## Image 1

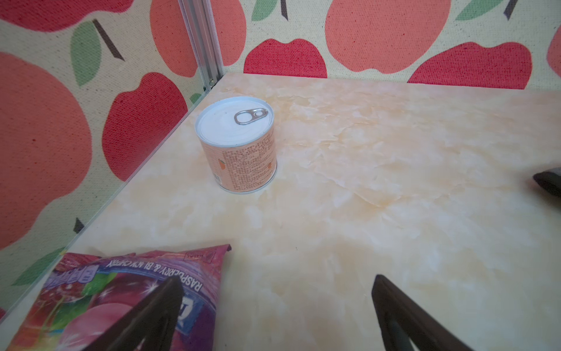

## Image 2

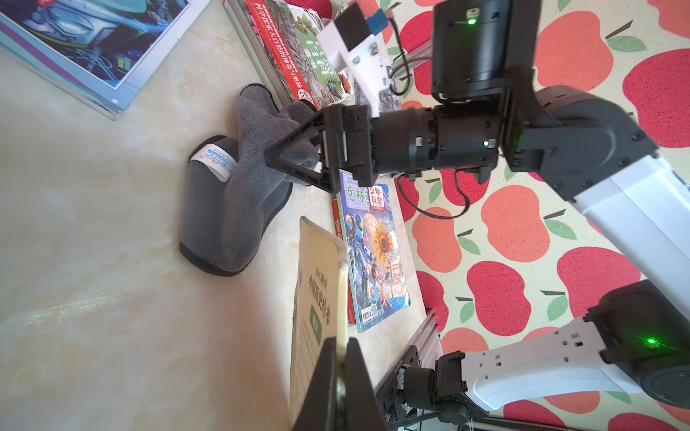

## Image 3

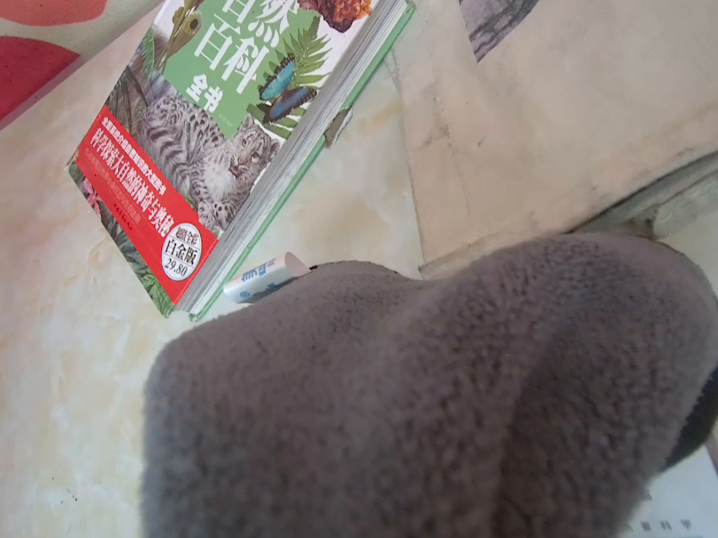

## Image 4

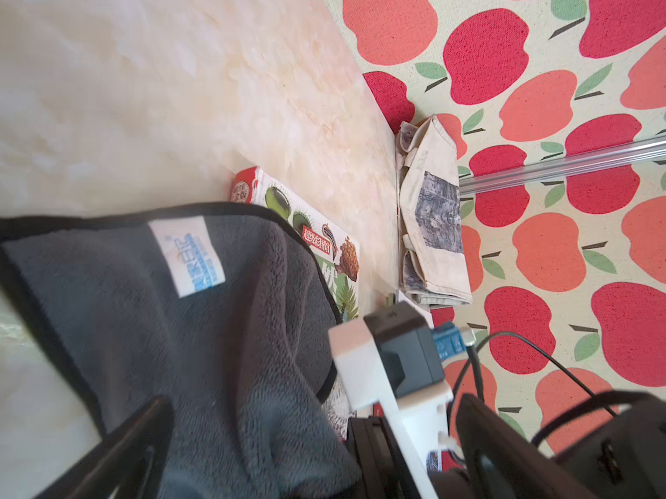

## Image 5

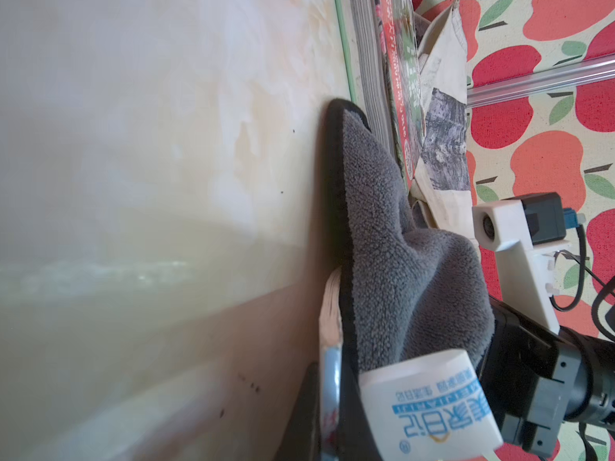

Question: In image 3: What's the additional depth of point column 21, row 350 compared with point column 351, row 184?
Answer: ~4.1 inches

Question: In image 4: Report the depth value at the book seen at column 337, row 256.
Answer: ~12.0 inches

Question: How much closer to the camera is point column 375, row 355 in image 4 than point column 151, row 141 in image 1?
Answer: 7.6 inches

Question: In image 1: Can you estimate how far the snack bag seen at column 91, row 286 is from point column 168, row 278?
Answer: ~3.6 inches

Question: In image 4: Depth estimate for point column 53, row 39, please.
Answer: ~5.2 inches

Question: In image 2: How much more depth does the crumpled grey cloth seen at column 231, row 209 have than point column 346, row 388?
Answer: ~7.3 inches

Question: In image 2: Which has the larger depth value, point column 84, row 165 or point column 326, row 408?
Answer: point column 84, row 165

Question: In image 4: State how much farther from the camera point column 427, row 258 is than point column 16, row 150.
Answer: ~18.4 inches

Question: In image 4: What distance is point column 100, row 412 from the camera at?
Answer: ~5.2 inches

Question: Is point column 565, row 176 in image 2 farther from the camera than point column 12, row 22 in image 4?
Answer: yes

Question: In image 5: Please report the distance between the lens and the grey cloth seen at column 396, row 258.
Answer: ~4.4 inches

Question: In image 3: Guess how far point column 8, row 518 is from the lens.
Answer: ~13.9 inches

